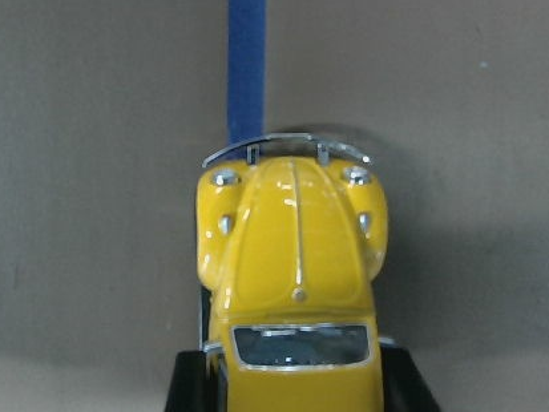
<question>closer to camera: pixel (x=235, y=378) or pixel (x=141, y=52)?</question>
<answer>That would be pixel (x=235, y=378).</answer>
